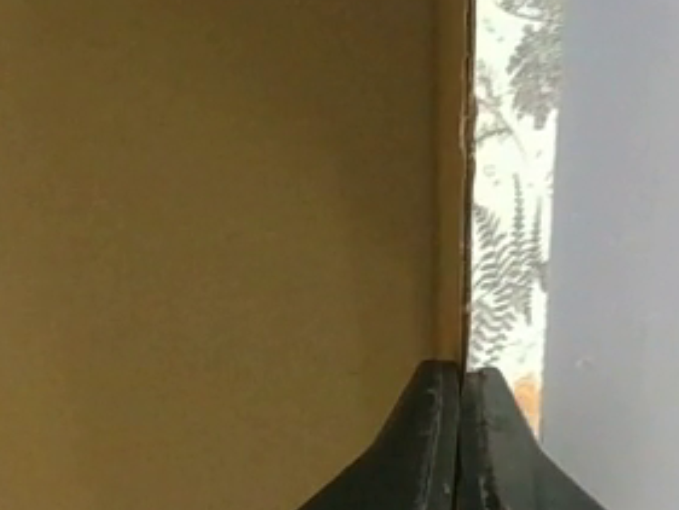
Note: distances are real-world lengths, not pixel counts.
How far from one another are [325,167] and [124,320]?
55mm

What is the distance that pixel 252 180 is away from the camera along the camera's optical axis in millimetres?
194

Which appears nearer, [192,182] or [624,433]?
[192,182]

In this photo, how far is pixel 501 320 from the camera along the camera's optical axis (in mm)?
469

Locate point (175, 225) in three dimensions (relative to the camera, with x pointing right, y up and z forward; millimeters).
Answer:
(-30, 5, 203)

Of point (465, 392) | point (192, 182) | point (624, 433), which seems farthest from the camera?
point (624, 433)

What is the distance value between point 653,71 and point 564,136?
60mm

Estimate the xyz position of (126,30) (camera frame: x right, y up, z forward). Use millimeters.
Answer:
(-38, 41, 197)

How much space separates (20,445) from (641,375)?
400mm

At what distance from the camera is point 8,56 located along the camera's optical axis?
0.207 metres

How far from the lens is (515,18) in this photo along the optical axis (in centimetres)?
43.4

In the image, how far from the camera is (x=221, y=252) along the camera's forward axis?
0.657ft

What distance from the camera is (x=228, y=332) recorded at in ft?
0.663

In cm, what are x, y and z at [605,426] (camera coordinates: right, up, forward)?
(15.0, -9.6, 57.3)

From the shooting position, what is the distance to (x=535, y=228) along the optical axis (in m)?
0.479

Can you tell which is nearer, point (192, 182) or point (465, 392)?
point (465, 392)

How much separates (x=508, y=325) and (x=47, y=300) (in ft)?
0.961

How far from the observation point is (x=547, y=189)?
0.482 meters

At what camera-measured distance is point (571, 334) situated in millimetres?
571

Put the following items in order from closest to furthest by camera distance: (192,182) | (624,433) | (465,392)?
(465,392)
(192,182)
(624,433)

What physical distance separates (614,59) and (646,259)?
0.105m

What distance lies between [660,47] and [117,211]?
0.368 metres
